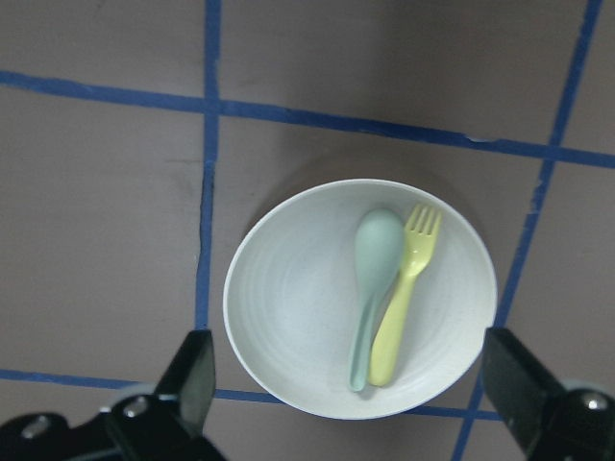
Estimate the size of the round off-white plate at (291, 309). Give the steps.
Physical size ~ 19.9 cm
Edge pixels: (224, 298), (496, 298)
Apparent size = 496 - 224 = 272 px
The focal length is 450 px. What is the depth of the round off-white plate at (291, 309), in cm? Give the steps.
Distance = focal length * physical size / apparent size = 450 * 19.9 / 272 = 32.9 cm
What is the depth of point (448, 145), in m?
0.316
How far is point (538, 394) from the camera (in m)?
0.107
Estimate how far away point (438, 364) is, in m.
0.362
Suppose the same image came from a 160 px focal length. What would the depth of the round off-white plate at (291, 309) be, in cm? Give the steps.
Distance = focal length * physical size / apparent size = 160 * 19.9 / 272 = 11.7 cm
